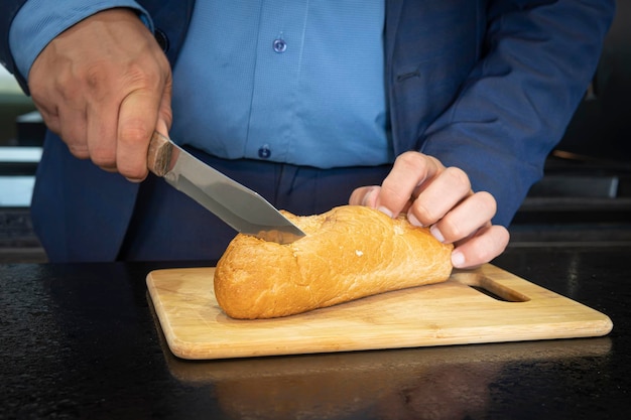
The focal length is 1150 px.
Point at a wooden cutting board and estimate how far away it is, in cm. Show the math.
Location: (369, 316)
Endpoints: (159, 320), (607, 316)
Size in the image = √((607 - 159)² + (320 - 316)²) = 448 px
Physical size ≈ 35.9 cm
Depth = focal length · physical size / size in the image = 1150 · 35.9 / 448 = 92.2 cm
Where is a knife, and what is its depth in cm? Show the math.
Location: (220, 192)
Endpoints: (149, 148), (296, 239)
Size in the image = √((296 - 149)² + (239 - 148)²) = 173 px
Physical size ≈ 14.7 cm
Depth = focal length · physical size / size in the image = 1150 · 14.7 / 173 = 97.7 cm
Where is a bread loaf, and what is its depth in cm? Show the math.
Location: (328, 264)
Endpoints: (215, 284), (451, 246)
Size in the image = √((451 - 215)² + (284 - 246)²) = 239 px
Physical size ≈ 20.1 cm
Depth = focal length · physical size / size in the image = 1150 · 20.1 / 239 = 96.7 cm
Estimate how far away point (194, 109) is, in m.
1.188
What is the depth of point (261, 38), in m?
1.179
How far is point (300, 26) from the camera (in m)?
1.178
